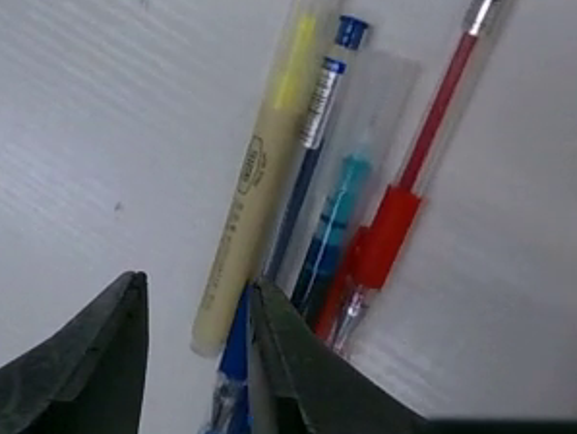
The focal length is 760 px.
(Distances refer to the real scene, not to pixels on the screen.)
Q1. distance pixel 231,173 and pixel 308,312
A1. approx. 0.047 meters

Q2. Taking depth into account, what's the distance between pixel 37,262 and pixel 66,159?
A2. approx. 0.037 meters

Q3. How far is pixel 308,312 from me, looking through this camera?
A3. approx. 0.229 meters

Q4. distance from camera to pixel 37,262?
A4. approx. 0.241 meters

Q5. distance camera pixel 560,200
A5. approx. 0.216 meters

